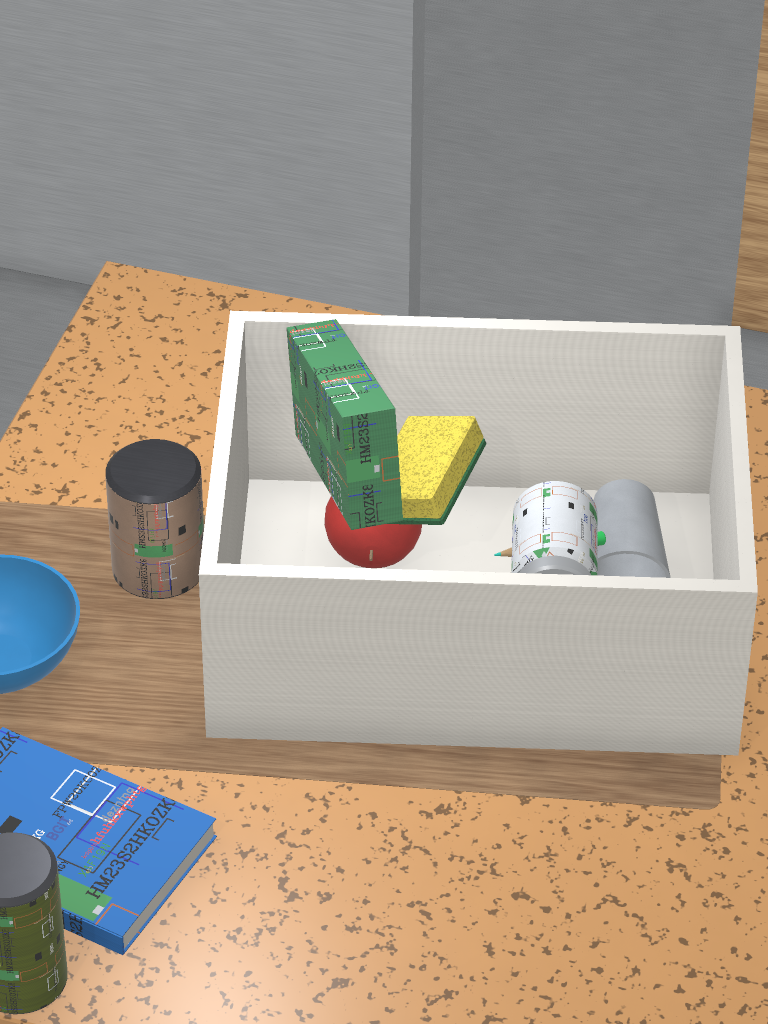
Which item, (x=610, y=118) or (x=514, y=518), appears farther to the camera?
(x=610, y=118)

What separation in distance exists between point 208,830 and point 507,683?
0.245 metres

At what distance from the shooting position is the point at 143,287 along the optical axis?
2.810 metres

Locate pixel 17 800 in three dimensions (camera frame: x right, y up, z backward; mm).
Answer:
(-267, -210, -2337)

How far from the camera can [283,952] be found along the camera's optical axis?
226.0 cm

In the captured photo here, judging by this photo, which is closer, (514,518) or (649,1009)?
(649,1009)

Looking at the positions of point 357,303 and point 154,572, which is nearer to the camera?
point 154,572

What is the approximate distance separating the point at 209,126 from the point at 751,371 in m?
0.704

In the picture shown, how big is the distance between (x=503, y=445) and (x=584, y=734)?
0.297 metres

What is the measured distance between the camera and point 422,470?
2.460m

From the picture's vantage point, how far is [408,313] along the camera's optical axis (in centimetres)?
379.0

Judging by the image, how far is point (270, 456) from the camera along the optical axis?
102.50 inches

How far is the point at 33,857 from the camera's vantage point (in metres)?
2.162

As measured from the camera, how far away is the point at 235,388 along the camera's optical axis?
2.448m

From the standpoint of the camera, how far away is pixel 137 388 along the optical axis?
271.0 cm

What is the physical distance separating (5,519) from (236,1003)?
1.751 feet

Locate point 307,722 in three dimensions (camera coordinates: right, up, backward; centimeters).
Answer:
(-5.7, -15.7, -239.6)
